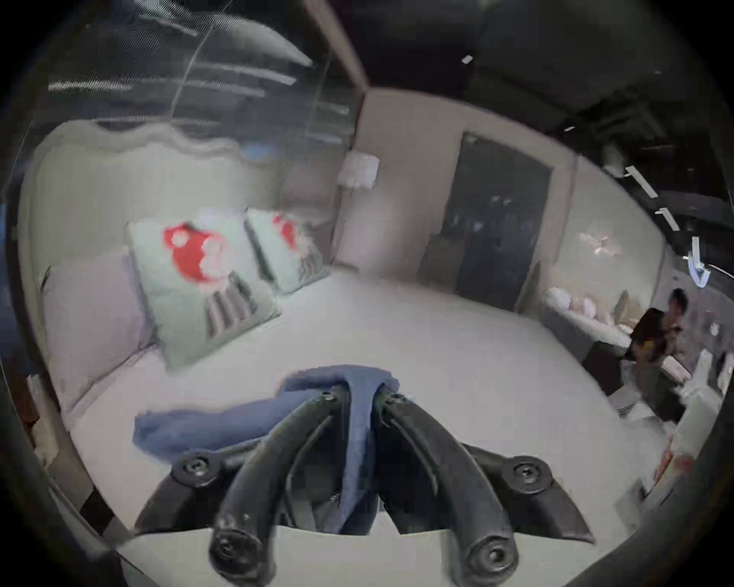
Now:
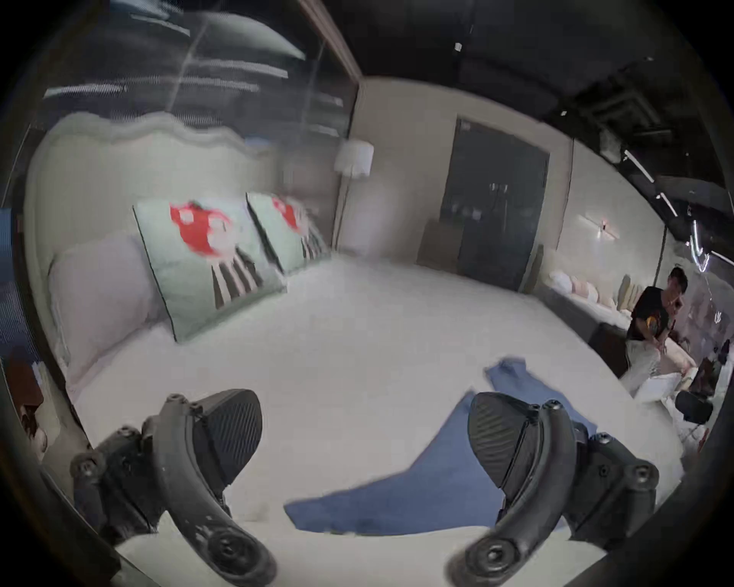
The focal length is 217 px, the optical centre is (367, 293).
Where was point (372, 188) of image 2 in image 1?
[374, 200]
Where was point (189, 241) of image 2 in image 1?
[182, 267]
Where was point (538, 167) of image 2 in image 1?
[540, 182]
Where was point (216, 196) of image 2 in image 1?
[213, 215]
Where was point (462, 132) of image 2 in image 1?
[466, 145]
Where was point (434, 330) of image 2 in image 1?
[432, 363]
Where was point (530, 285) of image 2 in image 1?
[527, 302]
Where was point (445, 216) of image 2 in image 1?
[447, 230]
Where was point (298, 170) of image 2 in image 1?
[299, 181]
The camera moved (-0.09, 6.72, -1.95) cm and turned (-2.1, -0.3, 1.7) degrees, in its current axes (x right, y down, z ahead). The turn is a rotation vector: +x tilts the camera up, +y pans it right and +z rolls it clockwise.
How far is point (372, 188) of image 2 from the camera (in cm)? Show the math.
Match in image 1: (374, 200)
Lens distortion: too large to triangulate
Depth ≈ 265.3 cm
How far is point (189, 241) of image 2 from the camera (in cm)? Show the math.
Match in image 1: (182, 267)
Lens distortion: too large to triangulate
Depth ≈ 42.7 cm
